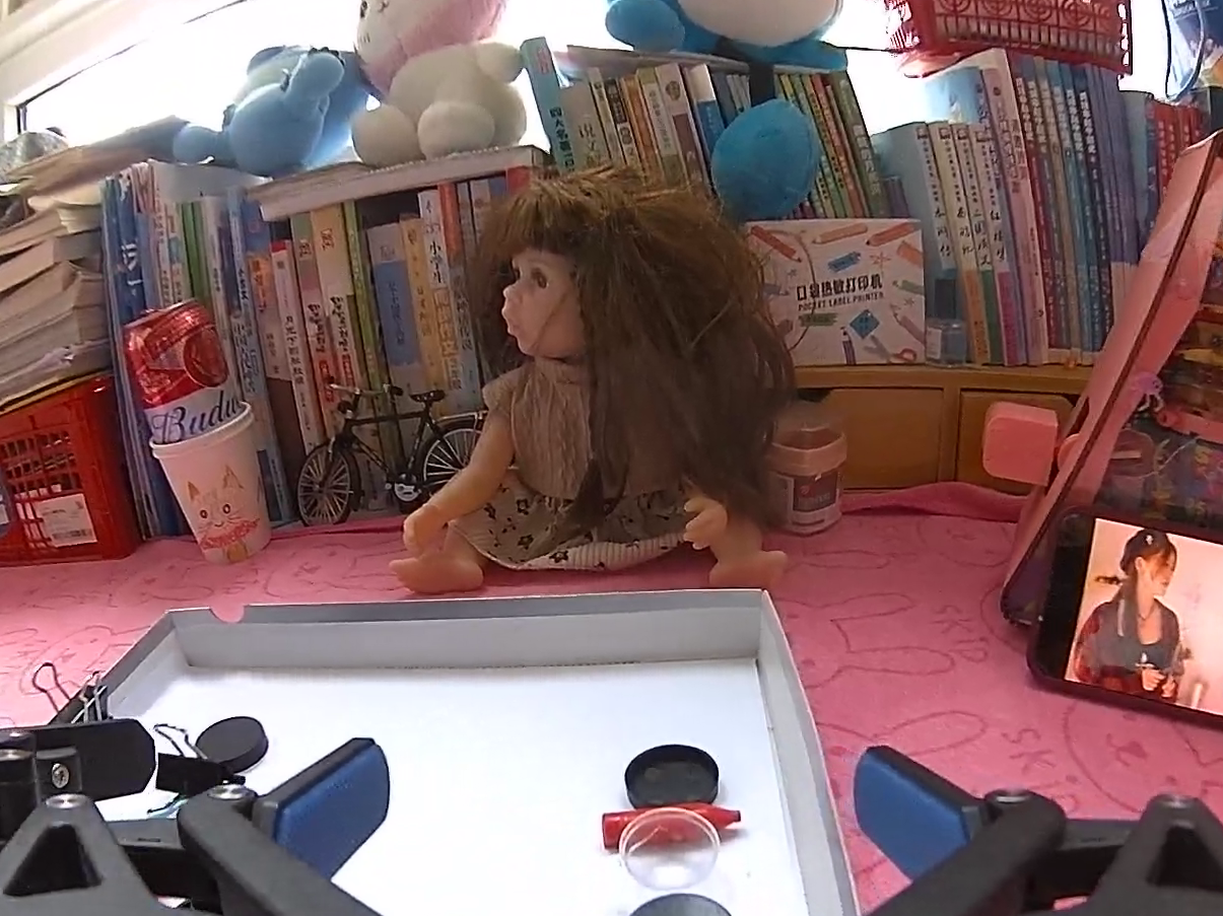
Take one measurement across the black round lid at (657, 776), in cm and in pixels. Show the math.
Physical size ≈ 3.4 cm
Opposite edges: (624, 779), (717, 771)
Size in pixels = sqrt((717 - 624)^2 + (779 - 771)^2) = 93 px
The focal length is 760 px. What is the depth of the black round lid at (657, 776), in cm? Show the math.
Depth = focal length * physical size / size in pixels = 760 * 3.4 / 93 = 27.8 cm
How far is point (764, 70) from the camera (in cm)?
43.7
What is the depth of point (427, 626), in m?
0.340
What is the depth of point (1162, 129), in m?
0.395
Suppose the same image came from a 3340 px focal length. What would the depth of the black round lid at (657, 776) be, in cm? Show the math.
Depth = focal length * physical size / size in pixels = 3340 * 3.4 / 93 = 122.1 cm
